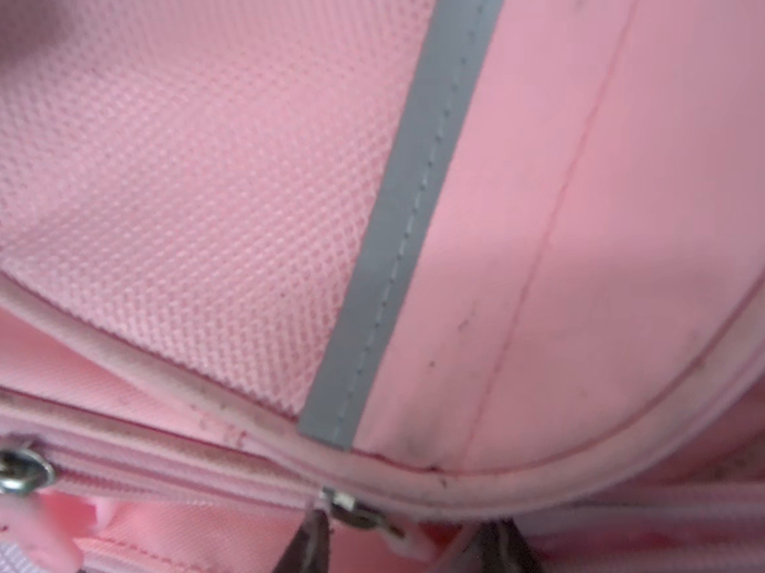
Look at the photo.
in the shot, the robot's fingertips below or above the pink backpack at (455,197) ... below
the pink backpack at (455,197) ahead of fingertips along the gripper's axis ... 0.5 centimetres
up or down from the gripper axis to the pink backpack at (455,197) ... up
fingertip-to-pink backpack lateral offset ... right by 0.7 centimetres
